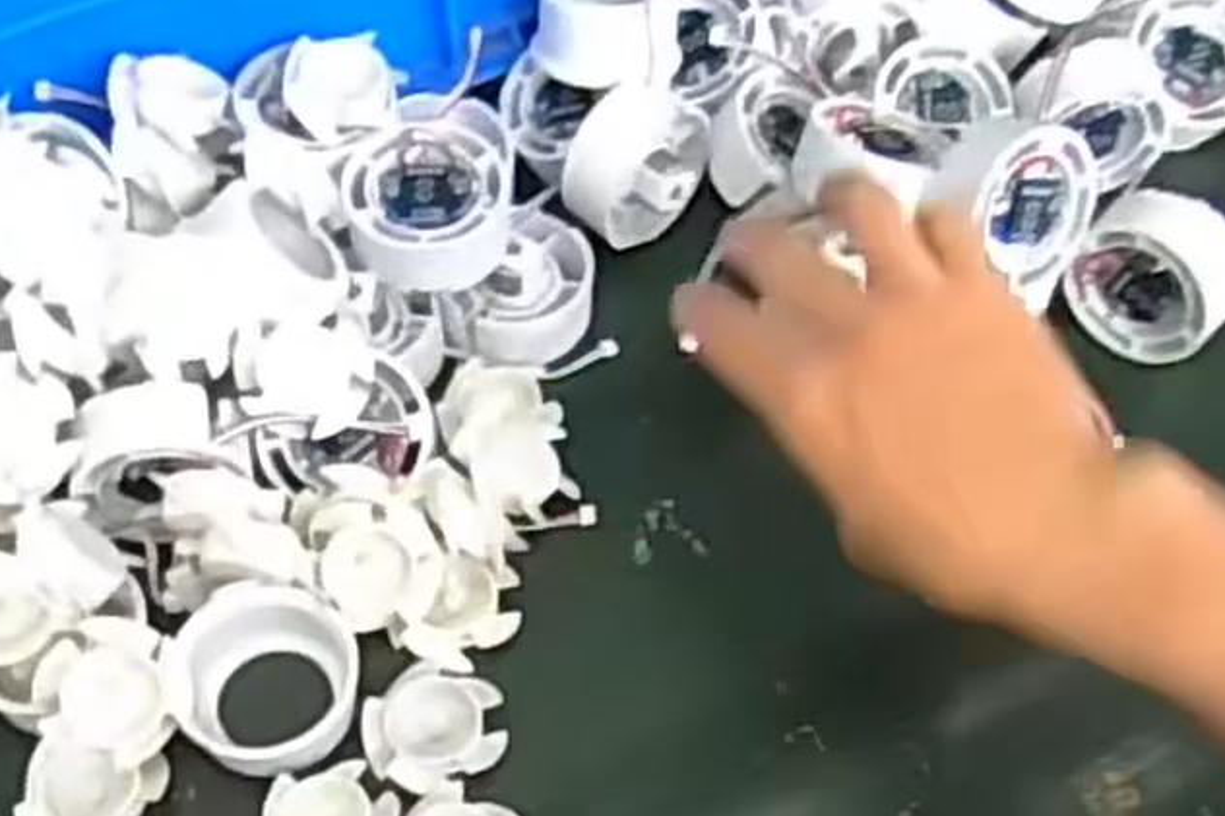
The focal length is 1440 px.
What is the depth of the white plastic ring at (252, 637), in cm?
42.6
